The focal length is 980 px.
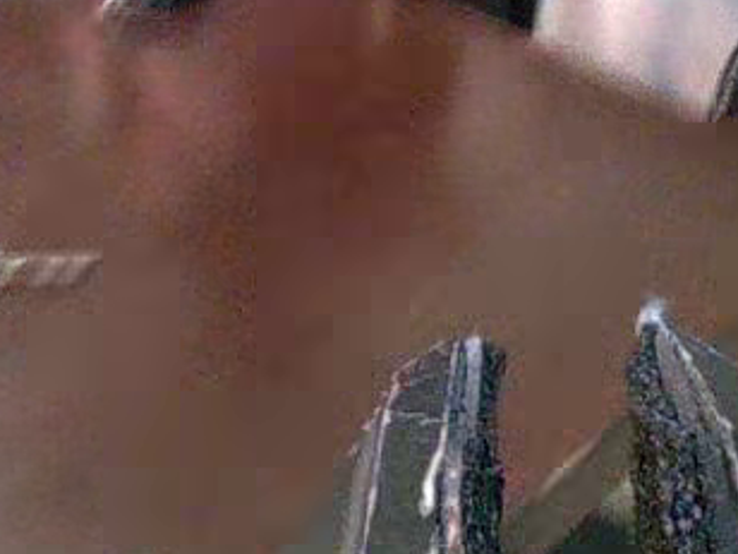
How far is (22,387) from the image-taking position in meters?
0.370

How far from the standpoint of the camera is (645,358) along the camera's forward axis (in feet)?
0.343

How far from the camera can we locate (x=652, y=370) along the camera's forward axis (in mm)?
100

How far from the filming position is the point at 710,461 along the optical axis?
3.27 inches

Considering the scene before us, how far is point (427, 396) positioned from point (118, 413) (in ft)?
0.928

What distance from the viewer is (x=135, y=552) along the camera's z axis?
0.309 meters

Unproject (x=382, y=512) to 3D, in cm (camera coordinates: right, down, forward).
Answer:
(0.1, 1.9, 8.2)

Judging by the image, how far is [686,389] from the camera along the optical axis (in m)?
0.093

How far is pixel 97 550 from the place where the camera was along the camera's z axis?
0.310 m

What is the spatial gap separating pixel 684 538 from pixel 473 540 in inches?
0.71

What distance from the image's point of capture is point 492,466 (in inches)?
3.64

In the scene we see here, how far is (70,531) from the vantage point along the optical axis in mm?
316

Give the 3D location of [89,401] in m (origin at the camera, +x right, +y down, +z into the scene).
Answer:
(-0.101, 0.044, 0.364)

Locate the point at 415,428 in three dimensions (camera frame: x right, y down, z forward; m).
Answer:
(0.004, 0.014, 0.090)
